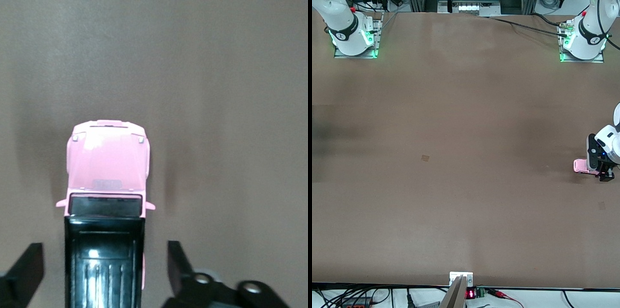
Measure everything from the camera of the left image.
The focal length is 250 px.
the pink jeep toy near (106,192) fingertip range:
2 inches
